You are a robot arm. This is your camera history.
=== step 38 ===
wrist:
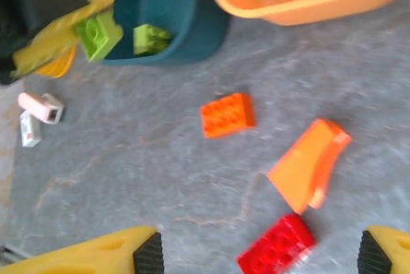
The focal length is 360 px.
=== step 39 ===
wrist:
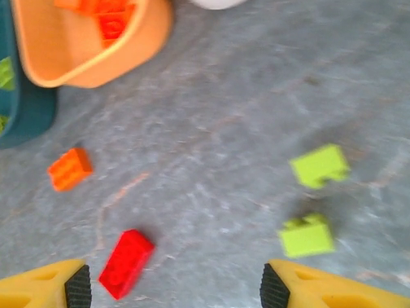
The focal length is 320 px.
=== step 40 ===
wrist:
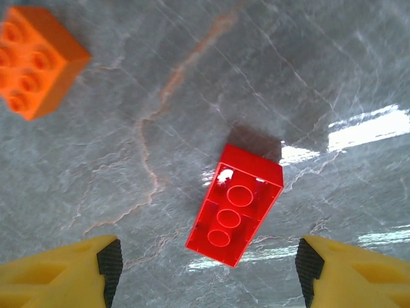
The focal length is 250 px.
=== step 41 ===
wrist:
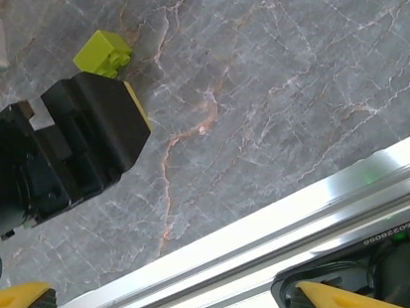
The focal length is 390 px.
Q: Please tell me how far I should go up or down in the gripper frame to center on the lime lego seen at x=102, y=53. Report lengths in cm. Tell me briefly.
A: Move 1.4 cm up.
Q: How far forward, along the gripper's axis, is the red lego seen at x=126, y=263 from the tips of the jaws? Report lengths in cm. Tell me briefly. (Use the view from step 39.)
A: 16.6 cm from the fingertips.
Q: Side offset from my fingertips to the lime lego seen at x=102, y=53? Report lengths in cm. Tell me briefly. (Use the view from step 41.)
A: Probably 5.0 cm left.
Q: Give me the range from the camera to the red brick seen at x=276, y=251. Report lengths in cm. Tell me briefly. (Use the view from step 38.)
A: The depth is 28.6 cm.
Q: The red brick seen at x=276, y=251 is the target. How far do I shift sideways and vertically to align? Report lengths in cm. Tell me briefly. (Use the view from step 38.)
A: 1.4 cm right and 15.6 cm down.
